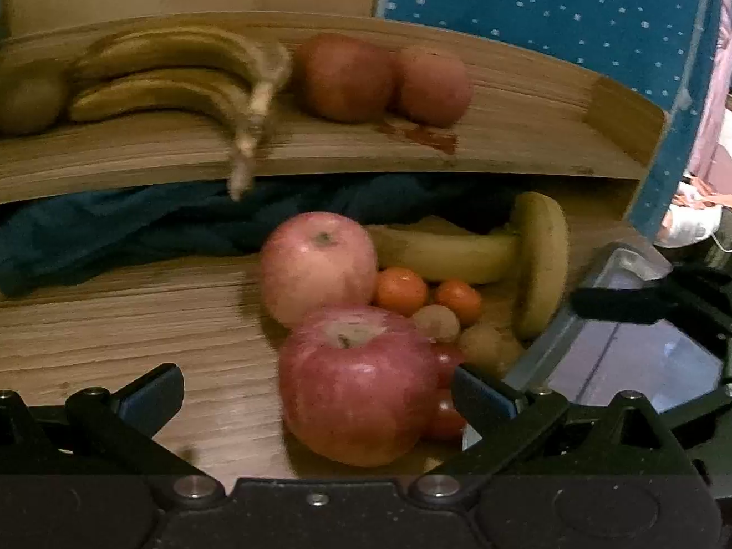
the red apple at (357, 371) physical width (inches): 2.4
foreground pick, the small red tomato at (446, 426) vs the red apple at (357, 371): red apple
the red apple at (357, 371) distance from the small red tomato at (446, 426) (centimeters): 5.9
